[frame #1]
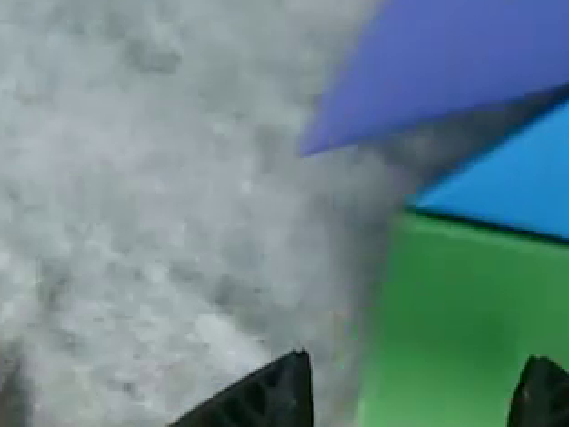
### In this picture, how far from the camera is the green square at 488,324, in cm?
12.5cm

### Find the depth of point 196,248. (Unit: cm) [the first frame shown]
13.8cm

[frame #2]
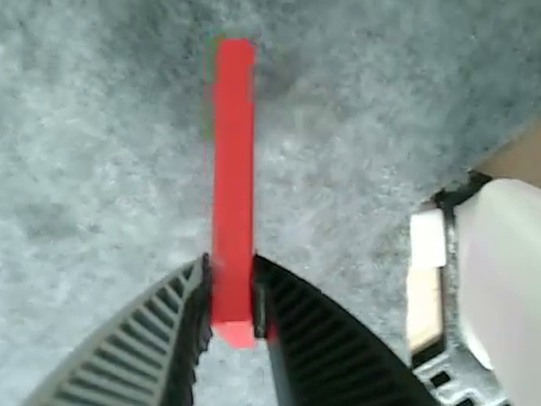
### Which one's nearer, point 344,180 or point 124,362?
point 124,362

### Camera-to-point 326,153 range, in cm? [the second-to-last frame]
13.2cm

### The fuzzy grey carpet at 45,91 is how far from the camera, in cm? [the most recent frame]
15.5cm

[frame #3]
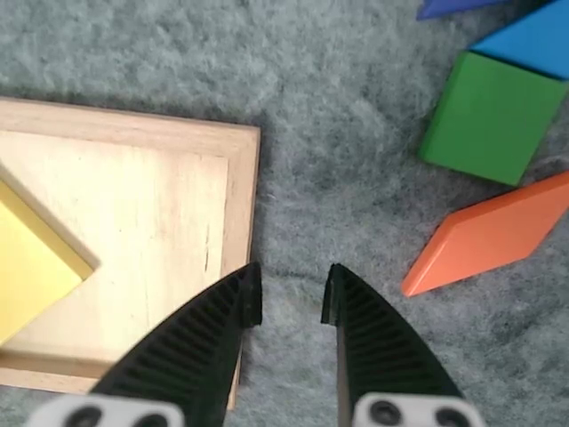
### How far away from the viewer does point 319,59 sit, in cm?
13.5cm

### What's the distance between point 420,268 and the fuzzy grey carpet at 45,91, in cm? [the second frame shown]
12.7cm

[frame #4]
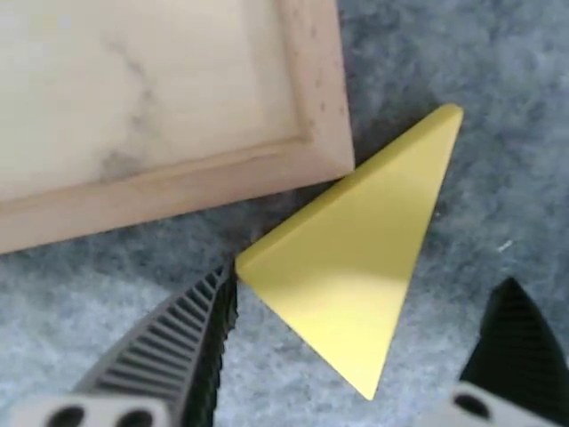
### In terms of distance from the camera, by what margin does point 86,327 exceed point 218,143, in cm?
2.3cm

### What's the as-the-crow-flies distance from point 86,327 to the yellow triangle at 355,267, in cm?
8.4cm

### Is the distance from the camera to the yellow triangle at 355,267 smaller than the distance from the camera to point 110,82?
no

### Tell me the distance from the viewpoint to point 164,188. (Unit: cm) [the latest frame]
10.1cm

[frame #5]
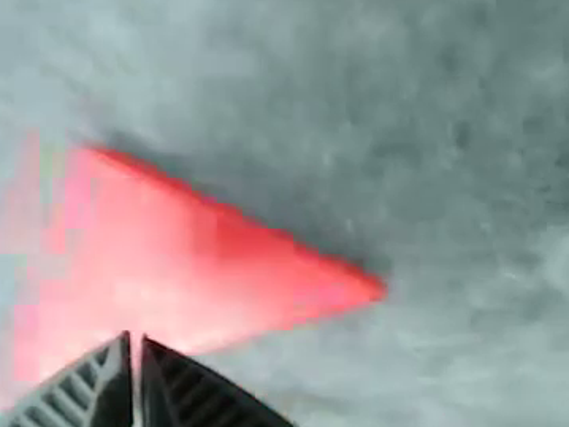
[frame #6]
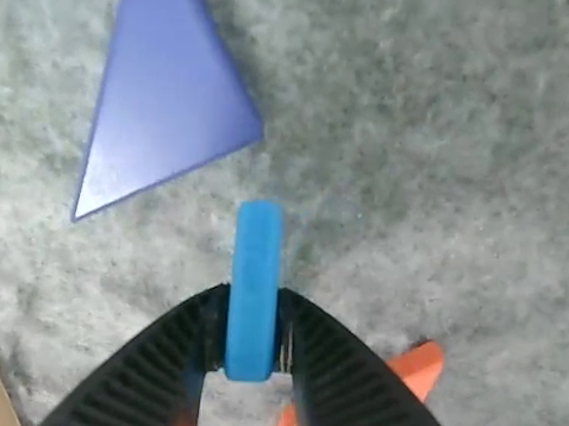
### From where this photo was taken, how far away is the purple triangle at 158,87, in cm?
10.9cm

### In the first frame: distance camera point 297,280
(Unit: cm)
13.7cm

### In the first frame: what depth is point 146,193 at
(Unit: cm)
13.7cm

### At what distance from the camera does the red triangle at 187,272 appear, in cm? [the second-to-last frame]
15.5cm

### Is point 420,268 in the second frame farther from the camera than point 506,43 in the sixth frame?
yes

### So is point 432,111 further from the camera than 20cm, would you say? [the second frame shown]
no

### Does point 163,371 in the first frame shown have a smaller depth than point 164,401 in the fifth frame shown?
no

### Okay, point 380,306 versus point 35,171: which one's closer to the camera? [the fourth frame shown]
point 35,171

